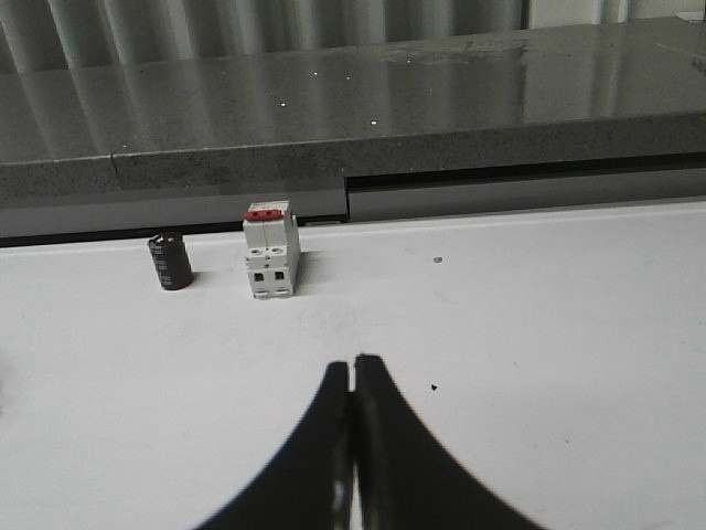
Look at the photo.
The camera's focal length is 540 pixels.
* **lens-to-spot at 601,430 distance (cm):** 31.8
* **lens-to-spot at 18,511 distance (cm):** 30.4
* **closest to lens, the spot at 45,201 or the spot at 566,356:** spot at 566,356
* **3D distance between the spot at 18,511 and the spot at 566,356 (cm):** 34.9
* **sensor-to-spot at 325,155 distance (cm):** 53.6
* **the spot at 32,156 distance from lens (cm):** 56.5
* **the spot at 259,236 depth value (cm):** 45.9
